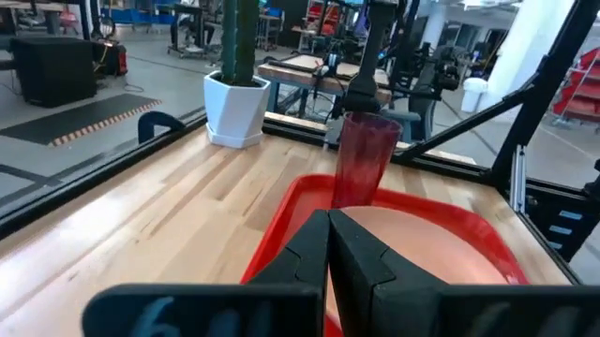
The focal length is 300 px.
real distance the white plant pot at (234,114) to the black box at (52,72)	314.5 cm
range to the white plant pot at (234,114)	64.1 cm
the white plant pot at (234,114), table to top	13.0 cm
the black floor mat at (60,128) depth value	247.2 cm
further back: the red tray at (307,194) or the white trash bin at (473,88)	the white trash bin
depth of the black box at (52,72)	277.4 cm
